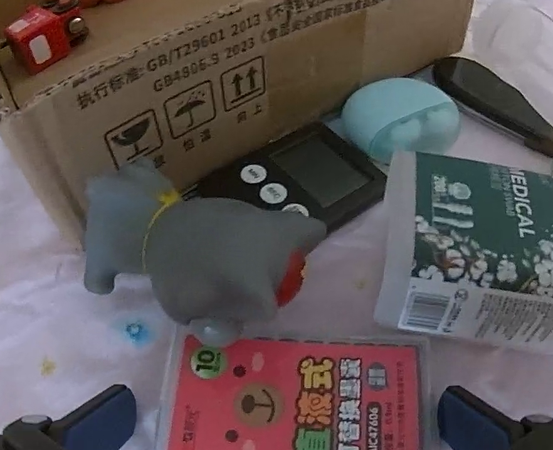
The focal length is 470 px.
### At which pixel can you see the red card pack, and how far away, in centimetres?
(303,410), 13.4 cm

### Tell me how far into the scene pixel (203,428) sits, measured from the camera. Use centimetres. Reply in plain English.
Somewhere near 13.1 cm.

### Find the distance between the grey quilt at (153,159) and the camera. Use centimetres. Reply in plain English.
I don't see a grey quilt.

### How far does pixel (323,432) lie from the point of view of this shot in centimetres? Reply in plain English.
Close to 13.0 cm.

